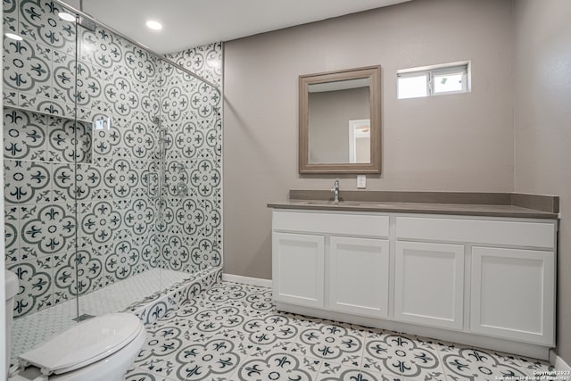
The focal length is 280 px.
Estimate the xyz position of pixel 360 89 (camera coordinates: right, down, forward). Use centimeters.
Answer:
(67, -89, 246)

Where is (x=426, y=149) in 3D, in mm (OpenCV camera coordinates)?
(1156, -338, 2277)

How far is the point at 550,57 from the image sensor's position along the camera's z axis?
1.64m

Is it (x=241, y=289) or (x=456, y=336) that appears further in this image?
(x=241, y=289)

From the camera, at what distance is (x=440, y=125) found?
88.0 inches

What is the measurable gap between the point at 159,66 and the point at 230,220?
191 centimetres

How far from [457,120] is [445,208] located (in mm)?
772

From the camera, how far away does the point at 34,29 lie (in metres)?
2.05

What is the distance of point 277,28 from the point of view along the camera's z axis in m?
2.68

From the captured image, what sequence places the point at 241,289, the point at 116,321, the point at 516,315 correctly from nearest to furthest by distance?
the point at 116,321 < the point at 516,315 < the point at 241,289

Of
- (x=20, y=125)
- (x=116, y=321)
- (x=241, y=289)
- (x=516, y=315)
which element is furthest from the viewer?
(x=241, y=289)

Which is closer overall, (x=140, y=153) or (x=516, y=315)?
(x=516, y=315)

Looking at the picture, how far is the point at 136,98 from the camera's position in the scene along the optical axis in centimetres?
288

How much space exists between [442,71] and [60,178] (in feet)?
10.6

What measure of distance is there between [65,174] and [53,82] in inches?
28.4

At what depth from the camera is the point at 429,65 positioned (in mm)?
2250

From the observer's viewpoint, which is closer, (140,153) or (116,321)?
(116,321)

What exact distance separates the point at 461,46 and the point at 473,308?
1.93 metres

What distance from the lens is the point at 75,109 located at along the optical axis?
7.70 feet

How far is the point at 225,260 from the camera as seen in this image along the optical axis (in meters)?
2.98

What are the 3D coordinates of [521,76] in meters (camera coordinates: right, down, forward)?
(1.67, -0.81, 1.96)

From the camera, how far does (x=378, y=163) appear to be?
2.39m

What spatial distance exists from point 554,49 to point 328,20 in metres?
1.66
